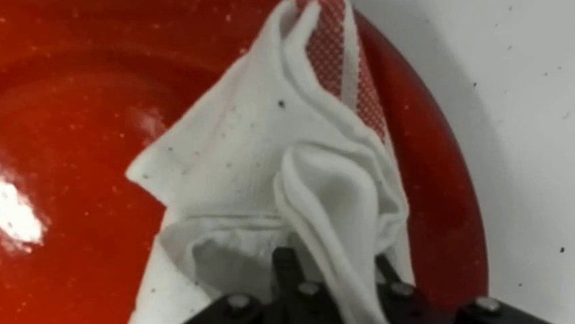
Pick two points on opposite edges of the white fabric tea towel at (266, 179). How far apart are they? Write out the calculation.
Physical size ~ 9.0 cm
Opposite edges: (127, 175), (401, 184)
Size in pixels = sqrt((401 - 127)**2 + (184 - 175)**2) = 274 px
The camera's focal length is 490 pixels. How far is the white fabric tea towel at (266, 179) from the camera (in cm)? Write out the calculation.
Distance = focal length * physical size / size in pixels = 490 * 9.0 / 274 = 16.1 cm
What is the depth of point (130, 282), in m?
0.197
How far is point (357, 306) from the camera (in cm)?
12.2
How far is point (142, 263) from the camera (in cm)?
19.4
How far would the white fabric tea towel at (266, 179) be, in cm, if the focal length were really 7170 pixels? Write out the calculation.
Distance = focal length * physical size / size in pixels = 7170 * 9.0 / 274 = 235.5 cm
